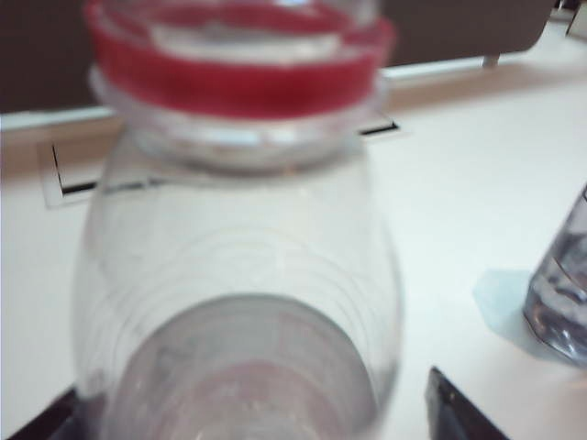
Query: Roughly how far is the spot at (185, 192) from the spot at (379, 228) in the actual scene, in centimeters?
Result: 17.8 centimetres
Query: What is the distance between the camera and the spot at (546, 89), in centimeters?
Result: 67.1 centimetres
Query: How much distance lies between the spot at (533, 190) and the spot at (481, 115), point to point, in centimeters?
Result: 18.0 centimetres
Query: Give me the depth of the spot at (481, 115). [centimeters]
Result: 57.0 centimetres
